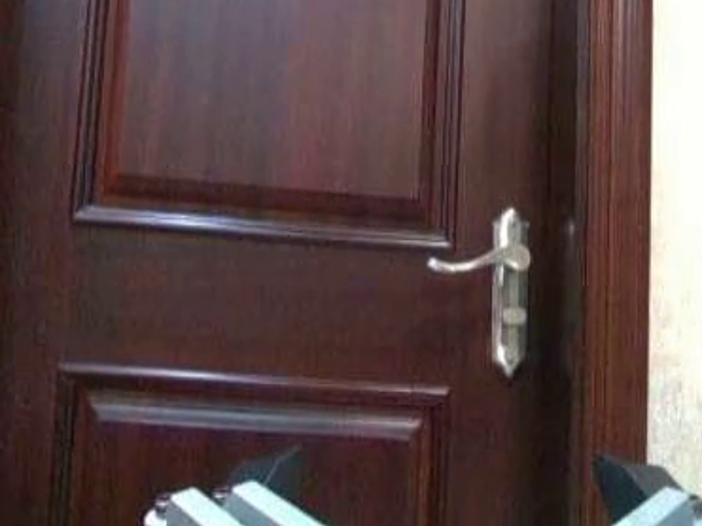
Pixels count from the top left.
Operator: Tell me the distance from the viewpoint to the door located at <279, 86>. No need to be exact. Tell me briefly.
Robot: The z-distance from the camera to the door located at <279, 86> is 0.76 m.
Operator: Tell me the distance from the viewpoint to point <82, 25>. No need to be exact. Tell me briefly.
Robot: The z-distance from the camera to point <82, 25> is 0.77 m.
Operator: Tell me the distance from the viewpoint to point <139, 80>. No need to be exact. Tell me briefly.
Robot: The z-distance from the camera to point <139, 80> is 0.77 m.
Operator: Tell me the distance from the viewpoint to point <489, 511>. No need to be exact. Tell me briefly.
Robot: The z-distance from the camera to point <489, 511> is 0.71 m.
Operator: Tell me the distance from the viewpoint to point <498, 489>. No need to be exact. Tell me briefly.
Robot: The z-distance from the camera to point <498, 489> is 0.71 m.
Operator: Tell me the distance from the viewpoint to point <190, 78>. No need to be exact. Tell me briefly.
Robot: The z-distance from the camera to point <190, 78> is 0.77 m.
